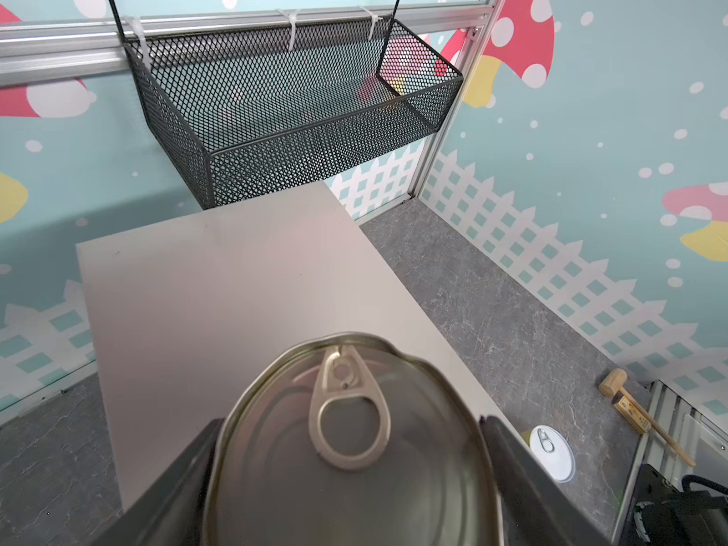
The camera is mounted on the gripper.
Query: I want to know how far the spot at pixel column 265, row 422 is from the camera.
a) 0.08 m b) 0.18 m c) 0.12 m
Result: a
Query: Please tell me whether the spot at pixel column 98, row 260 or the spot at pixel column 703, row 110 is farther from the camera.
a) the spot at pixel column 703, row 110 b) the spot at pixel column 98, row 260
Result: a
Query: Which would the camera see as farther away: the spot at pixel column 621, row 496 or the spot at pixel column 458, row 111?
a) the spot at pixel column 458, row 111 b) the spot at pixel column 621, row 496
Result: a
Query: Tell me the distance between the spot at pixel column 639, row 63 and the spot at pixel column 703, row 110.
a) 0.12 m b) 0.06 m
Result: a
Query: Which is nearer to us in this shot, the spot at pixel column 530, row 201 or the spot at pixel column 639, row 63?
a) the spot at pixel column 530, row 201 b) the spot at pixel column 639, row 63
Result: b
